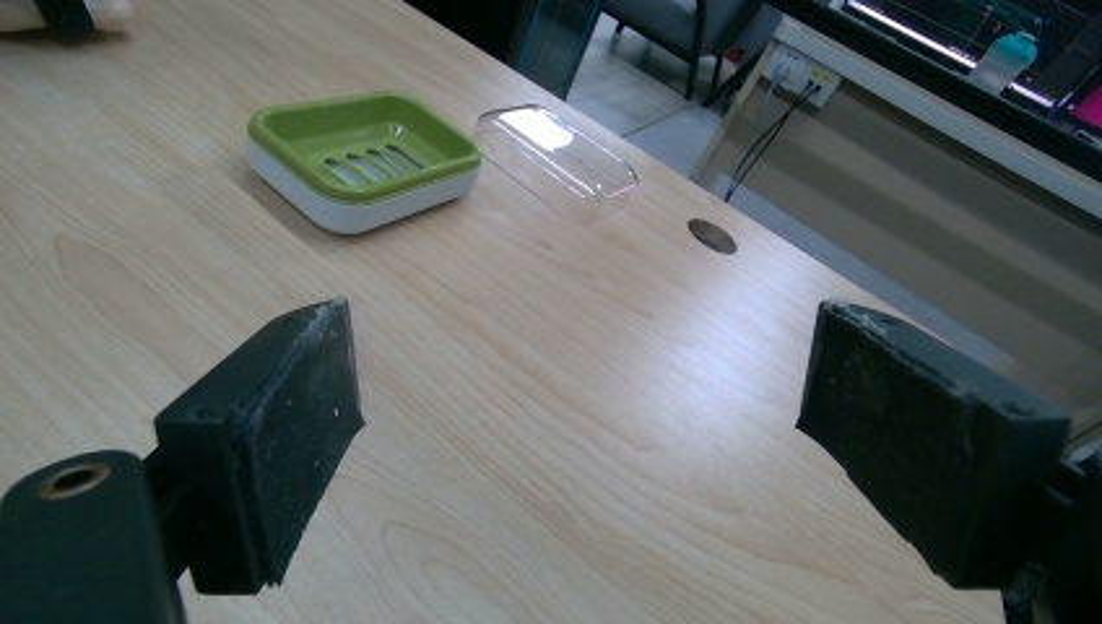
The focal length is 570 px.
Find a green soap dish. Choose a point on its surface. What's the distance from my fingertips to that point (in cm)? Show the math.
Where the fingertips would meet: at (594, 344), depth ≈ 11.2 cm
Green soap dish: at (362, 157), depth ≈ 37.5 cm
Forward = object depth − fingertip depth = 37.5 − 11.2 = 26.3 cm
Right of the fingertips ≈ -13.3 cm
Down from the fingertips ≈ -10.9 cm
Distance = √(forward² + right² + down²) = √(26.3² + (-13.3)² + (-10.9)²) = 31.4 cm
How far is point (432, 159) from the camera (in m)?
0.394
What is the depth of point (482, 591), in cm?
21.2
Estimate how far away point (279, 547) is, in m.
0.069
